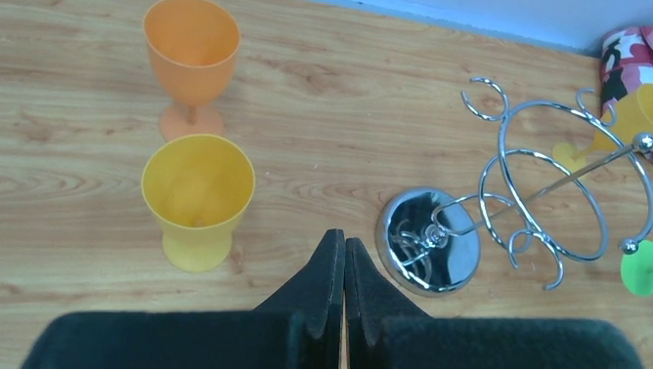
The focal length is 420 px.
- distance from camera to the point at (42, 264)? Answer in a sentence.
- From where the picture was taken, the point at (42, 264) is about 42.5 centimetres away.
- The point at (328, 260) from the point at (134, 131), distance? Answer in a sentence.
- The distance separating the point at (328, 260) and the point at (134, 131) is roughly 45.9 centimetres.
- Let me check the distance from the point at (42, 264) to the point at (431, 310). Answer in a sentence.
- The 3D distance between the point at (42, 264) and the point at (431, 310) comes to 43.0 centimetres.
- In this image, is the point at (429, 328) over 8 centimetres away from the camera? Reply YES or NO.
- NO.
